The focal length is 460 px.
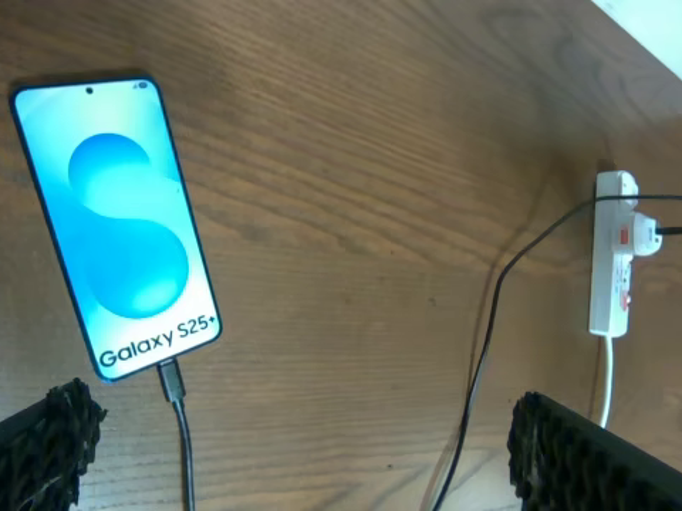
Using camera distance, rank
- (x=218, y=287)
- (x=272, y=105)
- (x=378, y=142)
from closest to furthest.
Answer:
(x=218, y=287) < (x=272, y=105) < (x=378, y=142)

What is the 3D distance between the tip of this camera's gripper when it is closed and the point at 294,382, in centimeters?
23.6

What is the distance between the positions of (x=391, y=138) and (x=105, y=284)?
0.24 meters

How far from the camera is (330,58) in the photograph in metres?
0.34

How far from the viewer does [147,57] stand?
0.25 m

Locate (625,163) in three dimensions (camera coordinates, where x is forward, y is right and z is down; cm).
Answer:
(66.3, 38.9, -12.6)

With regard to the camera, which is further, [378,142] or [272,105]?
[378,142]

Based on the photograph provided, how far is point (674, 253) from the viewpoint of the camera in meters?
0.78

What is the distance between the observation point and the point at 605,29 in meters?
0.62

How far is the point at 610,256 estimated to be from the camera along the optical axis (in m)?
0.58

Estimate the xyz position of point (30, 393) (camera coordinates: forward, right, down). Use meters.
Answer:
(0.220, -0.157, 0.070)

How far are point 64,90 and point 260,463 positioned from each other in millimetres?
254

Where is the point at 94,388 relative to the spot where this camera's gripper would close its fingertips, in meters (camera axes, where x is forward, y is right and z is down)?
(0.145, -0.125, 0.038)

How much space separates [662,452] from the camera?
0.76 m

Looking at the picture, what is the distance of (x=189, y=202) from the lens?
26.4 cm

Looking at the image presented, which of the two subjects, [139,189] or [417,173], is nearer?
[139,189]

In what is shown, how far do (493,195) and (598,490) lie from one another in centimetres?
41.6

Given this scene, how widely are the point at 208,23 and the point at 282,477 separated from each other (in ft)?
0.99

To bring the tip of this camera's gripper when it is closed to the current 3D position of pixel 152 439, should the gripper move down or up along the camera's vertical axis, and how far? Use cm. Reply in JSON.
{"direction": "down", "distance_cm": 7.4}

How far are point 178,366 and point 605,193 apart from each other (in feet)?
1.81

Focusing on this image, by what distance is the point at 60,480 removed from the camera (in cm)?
8.7

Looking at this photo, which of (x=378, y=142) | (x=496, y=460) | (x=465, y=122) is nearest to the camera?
(x=378, y=142)

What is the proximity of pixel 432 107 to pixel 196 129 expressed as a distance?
0.726 feet

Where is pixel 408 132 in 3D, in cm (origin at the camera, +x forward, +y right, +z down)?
(39.1, 5.5, -10.2)

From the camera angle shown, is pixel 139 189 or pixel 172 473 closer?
pixel 139 189

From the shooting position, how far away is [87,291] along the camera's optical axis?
23.0 cm

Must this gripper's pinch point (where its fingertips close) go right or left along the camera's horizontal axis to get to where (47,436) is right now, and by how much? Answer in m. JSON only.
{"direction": "left", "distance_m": 0.047}
